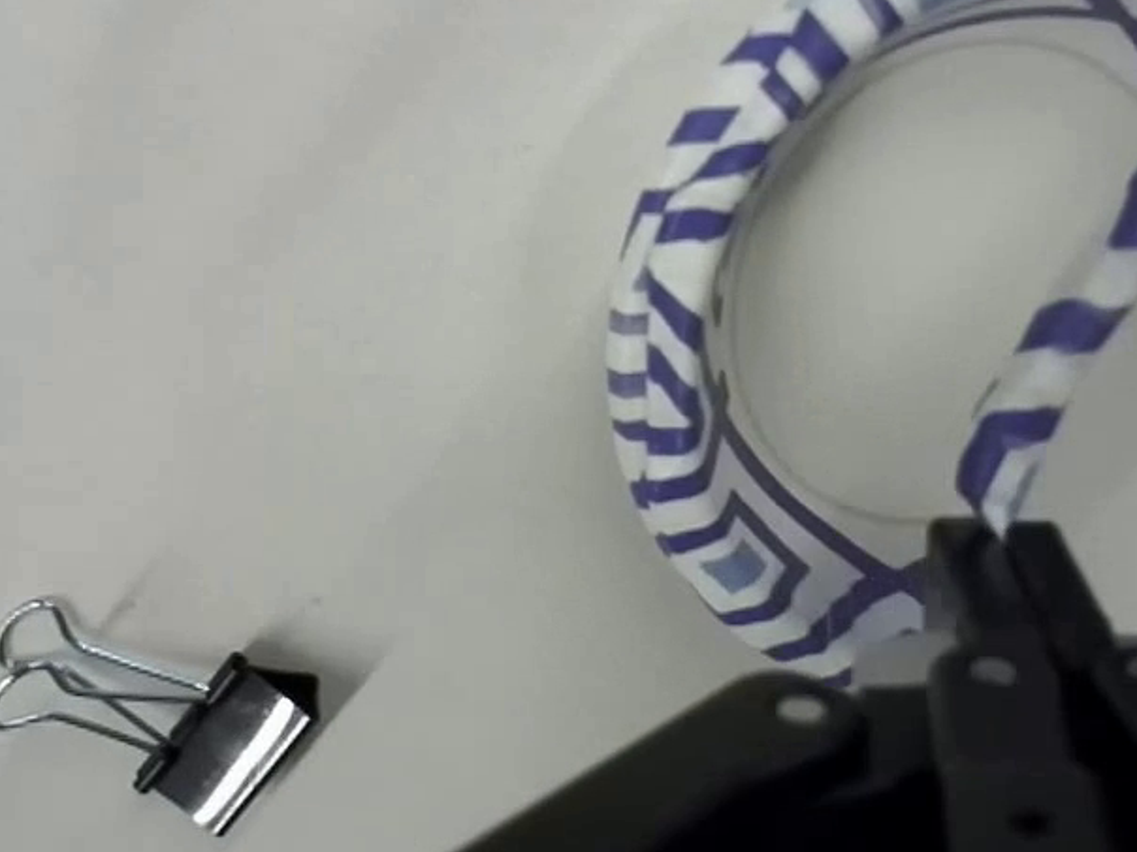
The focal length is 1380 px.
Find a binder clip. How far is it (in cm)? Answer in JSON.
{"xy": [213, 757], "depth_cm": 26.6}
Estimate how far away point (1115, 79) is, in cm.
26.2
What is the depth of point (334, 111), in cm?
23.0
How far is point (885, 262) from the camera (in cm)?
26.8
